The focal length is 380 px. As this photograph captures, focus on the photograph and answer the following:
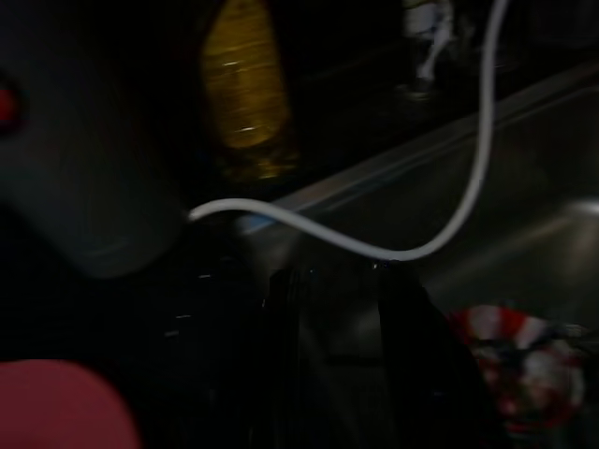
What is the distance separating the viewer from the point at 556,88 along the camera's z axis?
0.450 meters

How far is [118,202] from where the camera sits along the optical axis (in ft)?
0.894

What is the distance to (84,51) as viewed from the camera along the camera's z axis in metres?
0.226

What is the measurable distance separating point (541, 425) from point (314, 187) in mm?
291

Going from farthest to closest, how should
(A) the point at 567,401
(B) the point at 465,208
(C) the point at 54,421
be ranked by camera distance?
(B) the point at 465,208 → (A) the point at 567,401 → (C) the point at 54,421

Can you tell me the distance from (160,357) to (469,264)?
0.394 meters

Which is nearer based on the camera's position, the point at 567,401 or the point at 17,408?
the point at 17,408

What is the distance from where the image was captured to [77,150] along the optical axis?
24.1cm

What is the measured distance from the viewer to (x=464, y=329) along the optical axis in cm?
41.0

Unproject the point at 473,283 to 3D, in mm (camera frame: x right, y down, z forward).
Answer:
(217, 77, 482)

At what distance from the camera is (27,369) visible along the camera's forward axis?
21.0 cm

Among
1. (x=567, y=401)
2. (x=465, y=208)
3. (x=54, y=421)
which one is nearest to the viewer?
(x=54, y=421)

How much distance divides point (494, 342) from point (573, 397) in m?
0.086

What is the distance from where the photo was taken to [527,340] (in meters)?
0.398

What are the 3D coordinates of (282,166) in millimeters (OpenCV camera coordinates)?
(-21, -58, 384)

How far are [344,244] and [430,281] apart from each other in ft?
0.543

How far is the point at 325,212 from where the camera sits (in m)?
0.373

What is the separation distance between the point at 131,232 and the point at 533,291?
1.545 feet

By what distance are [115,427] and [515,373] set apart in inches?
14.02

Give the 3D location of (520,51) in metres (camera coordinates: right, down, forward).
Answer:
(0.273, -0.216, 0.473)

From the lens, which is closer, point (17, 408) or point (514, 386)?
point (17, 408)

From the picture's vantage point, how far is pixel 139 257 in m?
0.300

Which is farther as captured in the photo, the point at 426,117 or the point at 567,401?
the point at 426,117
